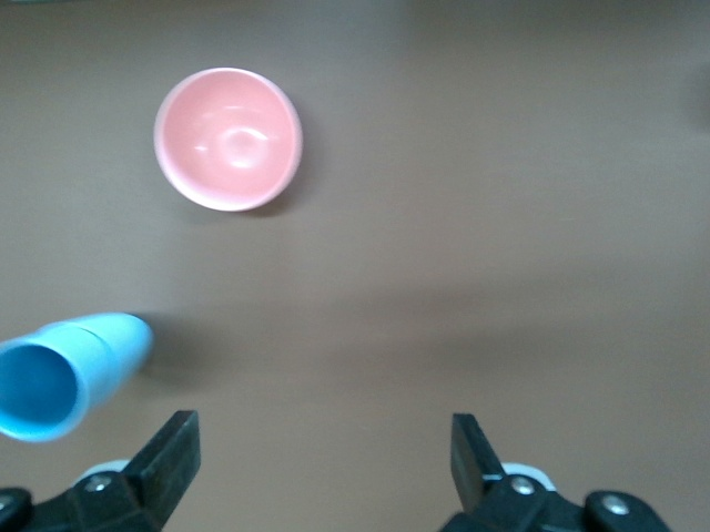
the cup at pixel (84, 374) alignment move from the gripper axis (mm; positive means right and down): -197, 40
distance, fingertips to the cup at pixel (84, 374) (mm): 257
